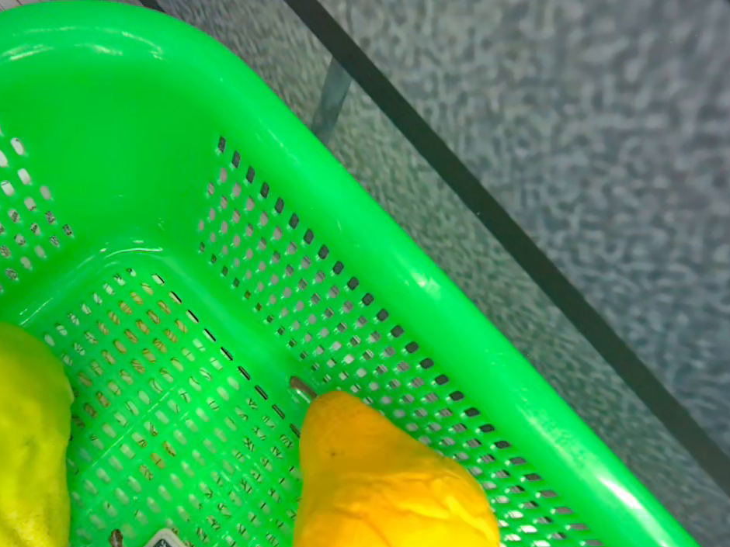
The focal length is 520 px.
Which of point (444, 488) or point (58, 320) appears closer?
point (444, 488)

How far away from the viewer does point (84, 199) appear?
8.12 inches

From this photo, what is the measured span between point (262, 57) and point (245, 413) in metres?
0.147

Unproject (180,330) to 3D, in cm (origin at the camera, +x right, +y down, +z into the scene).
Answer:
(-8.6, 2.5, 23.4)

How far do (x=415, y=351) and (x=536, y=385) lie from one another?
0.039 m

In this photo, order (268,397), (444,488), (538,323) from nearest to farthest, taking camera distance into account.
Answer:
(444,488)
(538,323)
(268,397)

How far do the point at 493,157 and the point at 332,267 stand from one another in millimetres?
61

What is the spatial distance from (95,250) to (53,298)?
0.027 meters

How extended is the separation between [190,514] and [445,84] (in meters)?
0.184

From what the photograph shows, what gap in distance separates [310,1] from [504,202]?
9.5 cm

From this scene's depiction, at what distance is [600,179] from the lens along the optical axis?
161 mm

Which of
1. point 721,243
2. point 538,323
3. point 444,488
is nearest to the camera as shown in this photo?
point 721,243

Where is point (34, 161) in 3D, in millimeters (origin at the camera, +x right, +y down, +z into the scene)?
(-120, -38, 180)

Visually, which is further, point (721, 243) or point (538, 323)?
point (538, 323)

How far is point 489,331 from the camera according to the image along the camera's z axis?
17.1 cm

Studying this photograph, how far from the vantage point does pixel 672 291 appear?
0.542ft

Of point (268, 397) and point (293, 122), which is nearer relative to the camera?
point (293, 122)

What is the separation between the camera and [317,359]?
0.225 meters

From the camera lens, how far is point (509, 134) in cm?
17.3

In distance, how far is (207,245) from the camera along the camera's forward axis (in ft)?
0.747

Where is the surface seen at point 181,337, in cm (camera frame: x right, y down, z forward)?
(-8.6, 2.8, 23.3)

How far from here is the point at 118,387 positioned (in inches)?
8.51

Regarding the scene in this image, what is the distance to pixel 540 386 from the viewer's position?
0.171 meters
